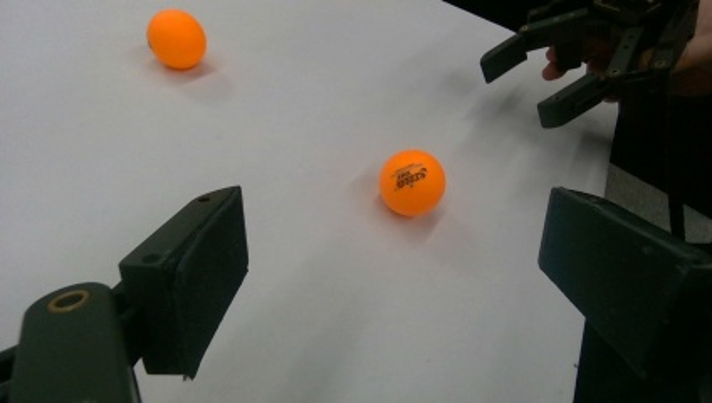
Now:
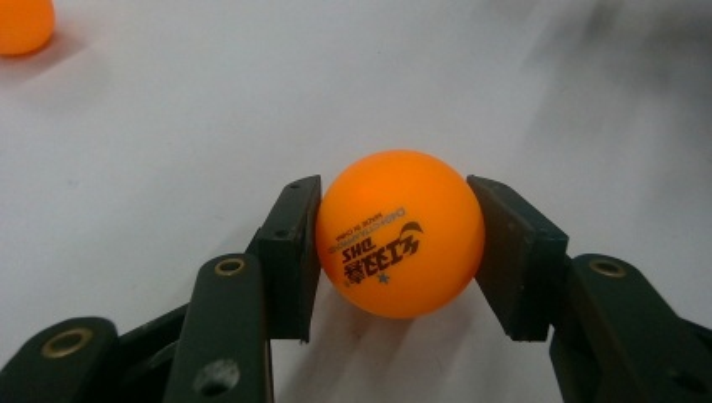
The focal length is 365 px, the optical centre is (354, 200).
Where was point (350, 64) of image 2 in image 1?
[367, 104]
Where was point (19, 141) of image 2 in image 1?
[188, 114]
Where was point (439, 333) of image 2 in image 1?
[408, 225]
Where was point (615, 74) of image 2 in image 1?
[511, 131]
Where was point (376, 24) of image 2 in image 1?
[383, 85]
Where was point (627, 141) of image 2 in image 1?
[511, 163]
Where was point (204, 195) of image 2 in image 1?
[291, 153]
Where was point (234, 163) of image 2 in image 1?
[306, 141]
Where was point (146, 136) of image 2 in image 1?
[257, 122]
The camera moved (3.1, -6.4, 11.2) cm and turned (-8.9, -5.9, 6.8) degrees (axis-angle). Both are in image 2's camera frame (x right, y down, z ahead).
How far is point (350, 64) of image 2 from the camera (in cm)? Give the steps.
Same point in image 1: (367, 104)
Lens distortion: small
Corrected for the turn = (367, 104) rotated by (8.9, 5.9, -6.8) degrees = (391, 36)
Shift in x = 391 - 350 = 41 px
Pixels from centre = 391 - 354 = 37 px
Depth = (focal length × move right - pixels from centre × move ahead) / shift = (365 × 3.1 - 37 × 11.2) / 41 = (1131.5 - 414.4) / 41 = 717.1 / 41 = 17.5 cm
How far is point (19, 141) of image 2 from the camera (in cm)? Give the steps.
Same point in image 1: (188, 114)
Lens distortion: small
Corrected for the turn = (188, 114) rotated by (8.9, 5.9, -6.8) degrees = (213, 75)
Shift in x = 213 - 19 = 194 px
Pixels from centre = 213 - 354 = -141 px
Depth = (focal length × move right - pixels from centre × move ahead) / shift = (365 × 3.1 - (-141) × 11.2) / 194 = (1131.5 - (-1579.2)) / 194 = 2710.7 / 194 = 14.0 cm
